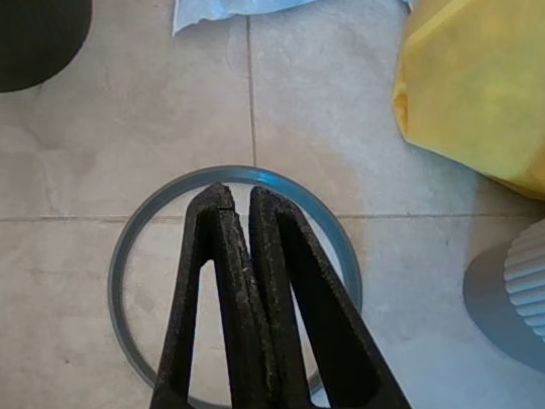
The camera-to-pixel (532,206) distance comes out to 72.1 centimetres.
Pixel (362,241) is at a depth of 68.7 centimetres.
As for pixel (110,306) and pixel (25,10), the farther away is pixel (110,306).
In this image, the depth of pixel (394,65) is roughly 74.2 centimetres.
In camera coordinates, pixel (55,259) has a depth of 64.1 centimetres.
